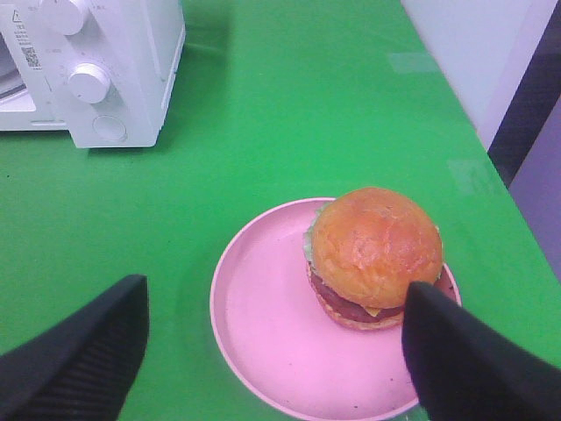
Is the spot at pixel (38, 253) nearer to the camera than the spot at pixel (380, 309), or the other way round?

The spot at pixel (380, 309)

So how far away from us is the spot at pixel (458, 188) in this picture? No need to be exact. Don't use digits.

Forty-eight centimetres

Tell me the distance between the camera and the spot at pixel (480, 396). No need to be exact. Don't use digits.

Eight centimetres

